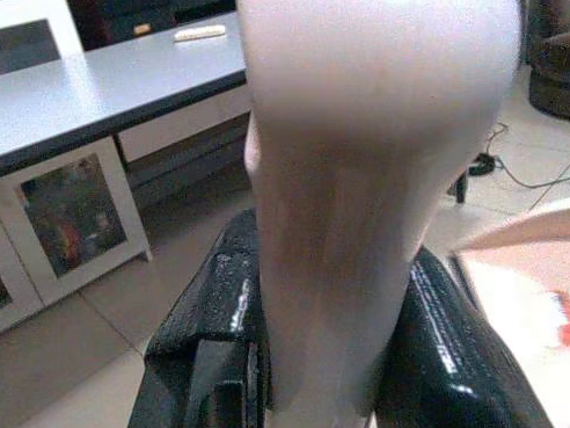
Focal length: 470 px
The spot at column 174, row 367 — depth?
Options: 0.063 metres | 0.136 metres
0.063 metres
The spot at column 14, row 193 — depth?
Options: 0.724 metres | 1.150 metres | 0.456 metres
1.150 metres
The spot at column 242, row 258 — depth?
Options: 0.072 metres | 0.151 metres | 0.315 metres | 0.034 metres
0.072 metres
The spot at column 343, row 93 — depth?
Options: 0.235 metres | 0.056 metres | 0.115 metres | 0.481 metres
0.056 metres
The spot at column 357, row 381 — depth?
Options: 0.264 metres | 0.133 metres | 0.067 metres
0.067 metres
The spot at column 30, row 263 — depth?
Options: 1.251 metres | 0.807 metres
1.251 metres
